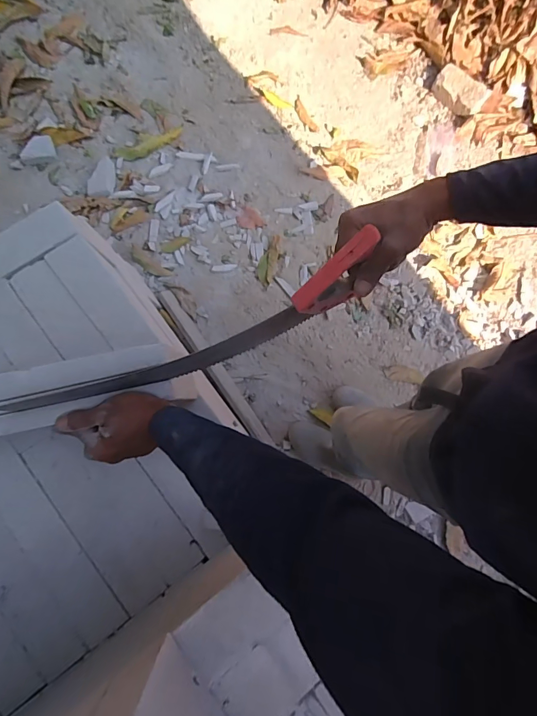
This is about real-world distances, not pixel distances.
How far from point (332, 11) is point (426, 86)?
471 mm

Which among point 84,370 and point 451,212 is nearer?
point 451,212

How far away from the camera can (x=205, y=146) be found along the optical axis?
136.9 centimetres

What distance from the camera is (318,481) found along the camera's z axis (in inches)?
12.72

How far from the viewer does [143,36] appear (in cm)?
148.1

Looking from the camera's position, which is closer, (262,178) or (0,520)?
(0,520)

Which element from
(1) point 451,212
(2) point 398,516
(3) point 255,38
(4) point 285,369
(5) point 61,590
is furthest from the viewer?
(3) point 255,38

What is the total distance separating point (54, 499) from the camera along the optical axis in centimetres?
67.7

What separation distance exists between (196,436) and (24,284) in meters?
0.51

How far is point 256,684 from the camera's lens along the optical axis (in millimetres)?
457

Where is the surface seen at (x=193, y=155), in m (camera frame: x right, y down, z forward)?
(-0.255, -0.701, 1.364)

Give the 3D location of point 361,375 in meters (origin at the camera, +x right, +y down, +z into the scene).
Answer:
(0.302, 0.055, 1.282)

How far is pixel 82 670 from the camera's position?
1.978ft

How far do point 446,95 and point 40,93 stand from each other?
1466 millimetres

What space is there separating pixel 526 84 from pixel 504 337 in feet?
2.98

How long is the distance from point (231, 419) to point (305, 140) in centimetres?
104.2

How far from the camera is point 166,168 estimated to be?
1.36 metres

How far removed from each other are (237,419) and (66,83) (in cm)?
136.8

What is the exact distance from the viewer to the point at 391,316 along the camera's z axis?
1.32m

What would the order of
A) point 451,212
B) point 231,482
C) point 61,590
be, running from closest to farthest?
point 231,482, point 451,212, point 61,590

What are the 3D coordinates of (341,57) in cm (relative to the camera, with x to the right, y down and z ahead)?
(27.6, -113.5, 145.9)

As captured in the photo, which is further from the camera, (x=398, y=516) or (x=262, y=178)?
(x=262, y=178)

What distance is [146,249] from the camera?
129.0 cm
